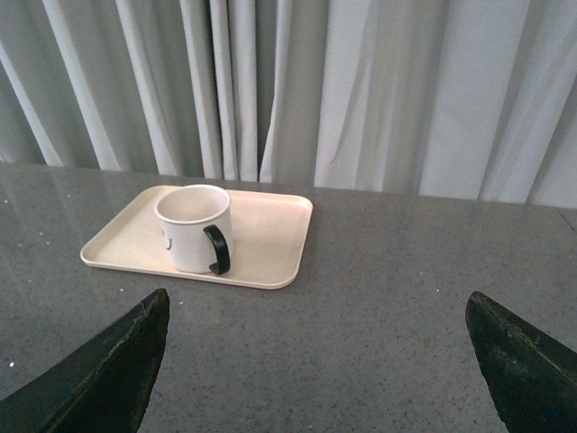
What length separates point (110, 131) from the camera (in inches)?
27.62

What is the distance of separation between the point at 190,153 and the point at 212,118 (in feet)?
0.364

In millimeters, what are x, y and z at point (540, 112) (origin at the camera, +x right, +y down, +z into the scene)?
(362, -156, 511)

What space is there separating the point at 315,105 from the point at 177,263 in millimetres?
350

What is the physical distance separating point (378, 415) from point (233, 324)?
0.573 feet

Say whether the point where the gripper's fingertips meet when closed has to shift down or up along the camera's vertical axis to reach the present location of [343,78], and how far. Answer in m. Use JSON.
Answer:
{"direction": "up", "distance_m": 0.239}

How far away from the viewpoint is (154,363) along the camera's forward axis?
90mm

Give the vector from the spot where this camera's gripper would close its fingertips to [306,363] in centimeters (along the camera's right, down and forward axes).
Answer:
(1.0, 12.0, 25.6)

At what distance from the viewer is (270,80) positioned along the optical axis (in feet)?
1.931

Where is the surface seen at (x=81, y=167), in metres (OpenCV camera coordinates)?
(-0.462, -0.119, 0.794)

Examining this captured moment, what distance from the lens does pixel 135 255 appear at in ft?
1.650

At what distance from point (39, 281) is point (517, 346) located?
536 millimetres

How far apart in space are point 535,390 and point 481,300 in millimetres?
24

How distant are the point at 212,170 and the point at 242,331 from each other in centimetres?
39.3

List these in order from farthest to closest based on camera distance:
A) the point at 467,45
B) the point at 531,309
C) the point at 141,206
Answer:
the point at 141,206 > the point at 467,45 > the point at 531,309

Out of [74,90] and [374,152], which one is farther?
[74,90]

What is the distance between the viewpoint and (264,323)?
40.1cm

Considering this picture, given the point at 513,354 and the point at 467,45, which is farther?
the point at 467,45

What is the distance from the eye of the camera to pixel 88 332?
392mm

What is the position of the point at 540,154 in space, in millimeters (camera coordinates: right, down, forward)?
(387, -102, 547)

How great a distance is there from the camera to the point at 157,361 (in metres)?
0.091

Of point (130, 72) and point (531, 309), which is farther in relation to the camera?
point (130, 72)

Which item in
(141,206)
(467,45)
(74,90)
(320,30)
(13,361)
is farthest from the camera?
(74,90)

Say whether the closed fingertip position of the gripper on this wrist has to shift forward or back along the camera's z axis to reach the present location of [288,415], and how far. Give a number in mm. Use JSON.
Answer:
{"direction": "forward", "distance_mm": 213}

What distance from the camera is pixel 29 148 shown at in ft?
2.576

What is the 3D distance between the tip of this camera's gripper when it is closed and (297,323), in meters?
0.314

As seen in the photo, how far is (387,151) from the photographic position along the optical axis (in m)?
0.608
